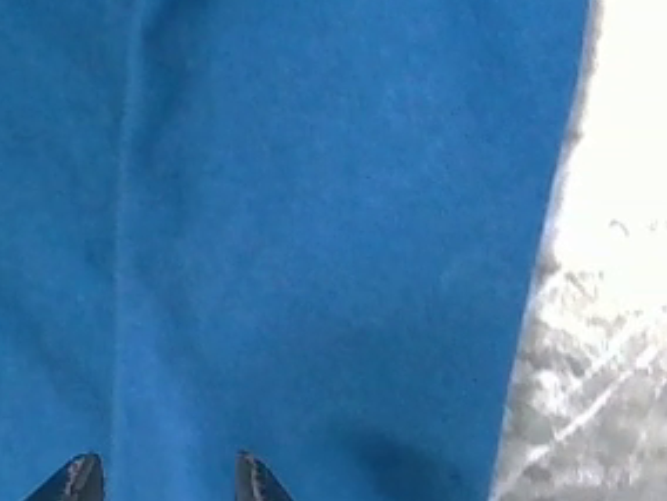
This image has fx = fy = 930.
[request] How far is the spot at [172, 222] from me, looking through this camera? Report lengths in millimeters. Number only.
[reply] 170
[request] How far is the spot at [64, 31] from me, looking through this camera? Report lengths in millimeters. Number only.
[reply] 176
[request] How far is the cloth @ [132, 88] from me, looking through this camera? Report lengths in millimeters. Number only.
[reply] 166
